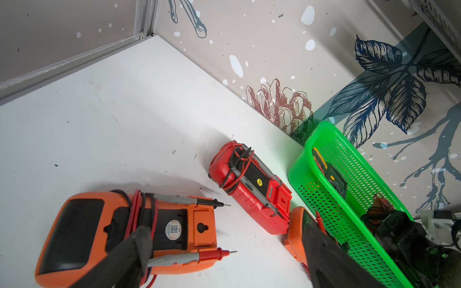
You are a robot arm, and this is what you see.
Only counting the approach direction, the basket located at (340,212) is forward of the fingertip plane by 17 cm.
Relative to the gripper, the basket located at (340,212) is on the right.
